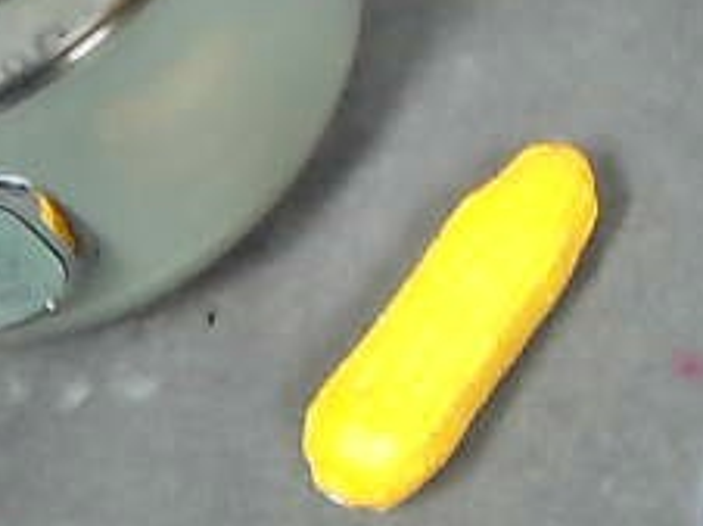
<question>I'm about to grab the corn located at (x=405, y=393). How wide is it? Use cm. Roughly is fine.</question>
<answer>Around 4 cm across.</answer>
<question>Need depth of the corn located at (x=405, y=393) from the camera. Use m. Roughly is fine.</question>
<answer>Around 0.41 m.</answer>
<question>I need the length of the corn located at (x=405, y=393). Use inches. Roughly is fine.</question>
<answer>around 5 in</answer>
